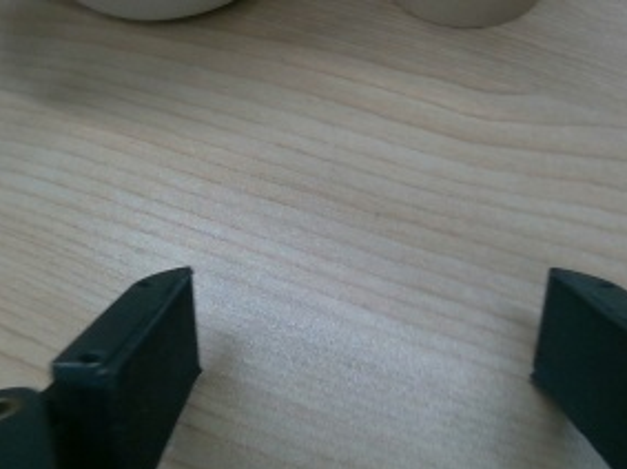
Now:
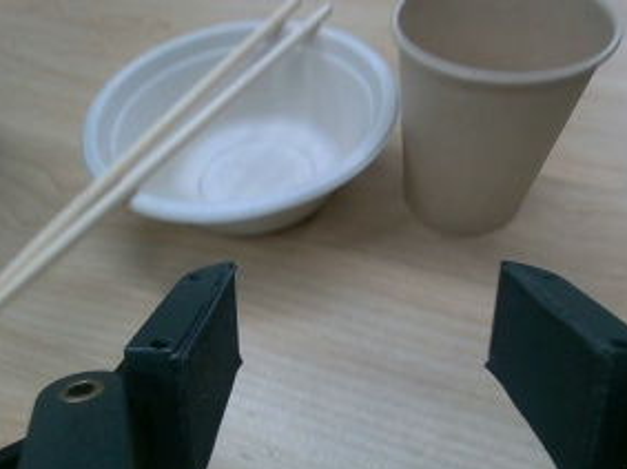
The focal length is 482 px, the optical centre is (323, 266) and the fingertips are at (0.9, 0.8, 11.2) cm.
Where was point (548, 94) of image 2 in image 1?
out of view
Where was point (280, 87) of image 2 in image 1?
out of view
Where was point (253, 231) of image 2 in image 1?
[164, 16]
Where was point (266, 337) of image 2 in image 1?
[172, 151]
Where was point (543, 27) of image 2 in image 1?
out of view
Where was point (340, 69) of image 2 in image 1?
out of view
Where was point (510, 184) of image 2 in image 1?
out of view
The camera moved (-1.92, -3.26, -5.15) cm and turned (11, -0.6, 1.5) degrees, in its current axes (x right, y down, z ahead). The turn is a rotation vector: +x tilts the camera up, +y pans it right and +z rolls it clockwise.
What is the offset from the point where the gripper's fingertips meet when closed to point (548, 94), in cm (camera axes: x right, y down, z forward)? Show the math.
Match in image 1: out of view, so can't triangulate
Depth ≈ 15.2 cm
Right of the camera = (x - centre x) · depth / focal length = (548 - 323) · 15.2 / 482 = 7.1 cm
Down from the camera = (y - centre y) · depth / focal length = (94 - 266) · 15.2 / 482 = -5.4 cm
From the fingertips = (right, down, depth) - fingertips = (7.1, -5.4, 15.2) - (0.9, 0.8, 11.2) = (6.2, -6.2, 4.0) cm
Between the fingers? no
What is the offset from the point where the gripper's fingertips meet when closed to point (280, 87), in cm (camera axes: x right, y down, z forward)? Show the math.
Match in image 1: out of view, so can't triangulate
Depth ≈ 24.6 cm
Right of the camera = (x - centre x) · depth / focal length = (280 - 323) · 24.6 / 482 = -2.2 cm
Down from the camera = (y - centre y) · depth / focal length = (87 - 266) · 24.6 / 482 = -9.1 cm
From the fingertips = (right, down, depth) - fingertips = (-2.2, -9.1, 24.6) - (0.9, 0.8, 11.2) = (-3.1, -9.9, 13.4) cm
Between the fingers? no
